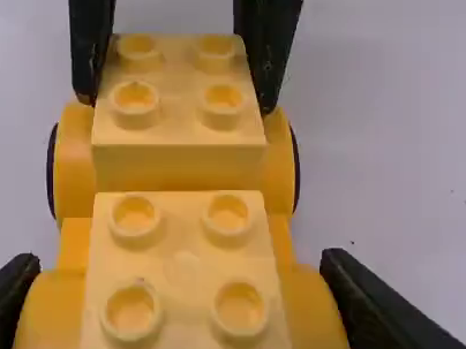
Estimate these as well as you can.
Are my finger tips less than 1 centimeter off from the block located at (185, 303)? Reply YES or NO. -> NO
